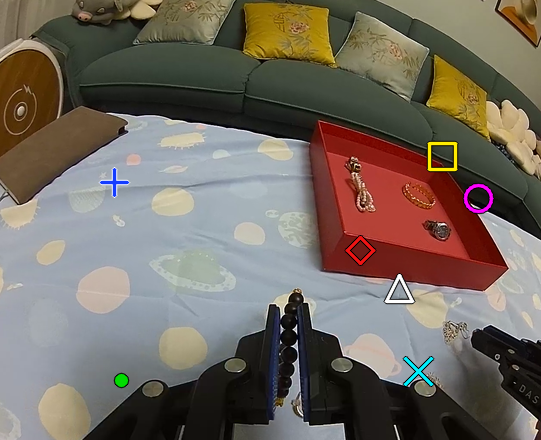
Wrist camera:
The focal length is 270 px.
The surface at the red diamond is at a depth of 213 millimeters.
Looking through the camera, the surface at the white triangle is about 230 millimeters away.
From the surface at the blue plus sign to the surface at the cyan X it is 359 millimeters.
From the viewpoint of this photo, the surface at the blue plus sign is 266 millimeters away.
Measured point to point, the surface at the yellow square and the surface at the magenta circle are 346 millimeters apart.
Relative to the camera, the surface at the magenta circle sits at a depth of 960 millimeters.
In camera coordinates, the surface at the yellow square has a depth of 855 millimeters.
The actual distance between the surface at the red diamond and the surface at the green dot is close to 207 millimeters.
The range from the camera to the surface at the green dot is 132 millimeters.
